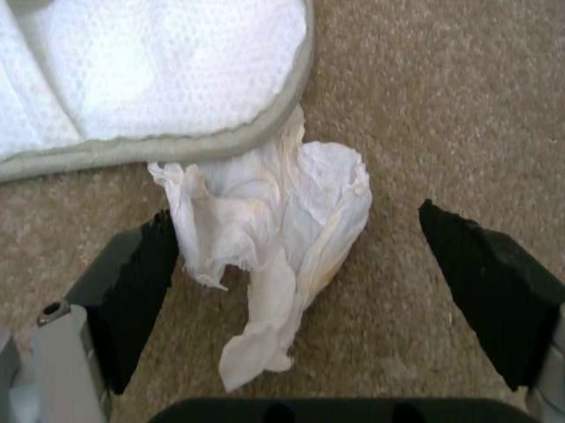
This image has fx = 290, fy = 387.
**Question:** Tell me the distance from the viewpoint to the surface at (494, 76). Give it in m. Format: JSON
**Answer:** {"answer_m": 0.169}

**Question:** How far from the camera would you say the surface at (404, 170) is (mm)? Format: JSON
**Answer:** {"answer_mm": 150}

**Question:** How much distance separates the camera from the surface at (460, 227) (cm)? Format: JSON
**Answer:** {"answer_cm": 9.9}

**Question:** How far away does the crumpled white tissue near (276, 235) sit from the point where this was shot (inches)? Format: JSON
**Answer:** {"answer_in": 4.9}

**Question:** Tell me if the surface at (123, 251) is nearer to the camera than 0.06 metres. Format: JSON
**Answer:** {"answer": false}

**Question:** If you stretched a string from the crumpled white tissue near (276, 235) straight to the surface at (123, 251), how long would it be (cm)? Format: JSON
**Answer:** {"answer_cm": 5.9}

